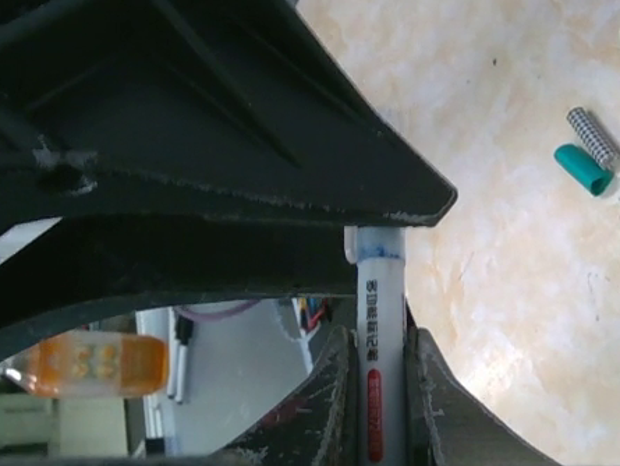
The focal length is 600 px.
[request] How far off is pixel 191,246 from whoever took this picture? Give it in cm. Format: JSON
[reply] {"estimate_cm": 17.2}
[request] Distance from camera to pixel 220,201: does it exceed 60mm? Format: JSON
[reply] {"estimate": true}
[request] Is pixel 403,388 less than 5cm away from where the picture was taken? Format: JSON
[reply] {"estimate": false}
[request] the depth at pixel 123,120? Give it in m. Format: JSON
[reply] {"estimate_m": 0.126}
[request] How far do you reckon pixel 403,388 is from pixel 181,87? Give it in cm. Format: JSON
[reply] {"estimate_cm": 7.7}
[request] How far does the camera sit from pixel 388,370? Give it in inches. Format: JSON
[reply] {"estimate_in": 4.6}
